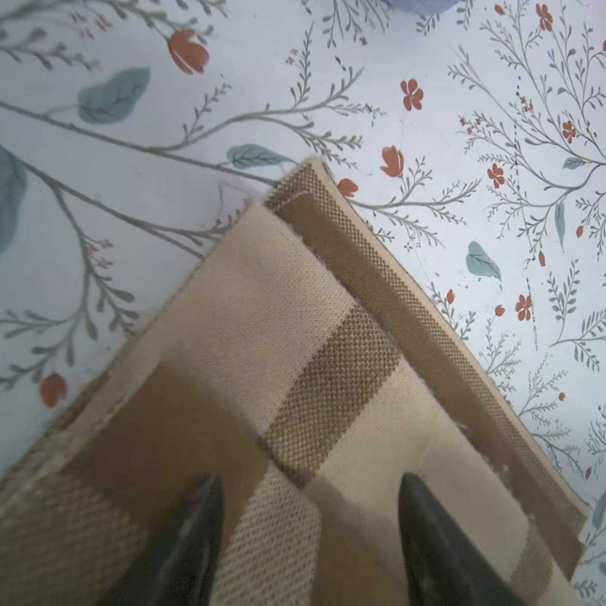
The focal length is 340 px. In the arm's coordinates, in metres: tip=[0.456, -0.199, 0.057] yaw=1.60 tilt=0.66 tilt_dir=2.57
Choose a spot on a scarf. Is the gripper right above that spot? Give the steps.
Scarf: at (276, 341)
Going straight down, the gripper lands at: (281, 449)
Error right in the image ~ -0.002 m
Error up in the image ~ 0.038 m
Image right, in the arm's axes = (cos(yaw), sin(yaw)) = (cos(1.60), sin(1.60)) = (-0.029, 1.000)
Image up, in the arm's axes = (-sin(yaw), cos(yaw)) = (-1.000, -0.029)
Move = error right * image right + error up * image up = -0.002 * (-0.029, 1.000) + 0.038 * (-1.000, -0.029) = (-0.038, -0.003) m
Target = tip + move = (0.456, -0.199) + (-0.038, -0.003) = (0.418, -0.202) m
Length of the move = sqrt((-0.038)**2 + (-0.003)**2) = 0.038 m
Lined up (within 0.02 m)? 0.038 >= 0.02, so no
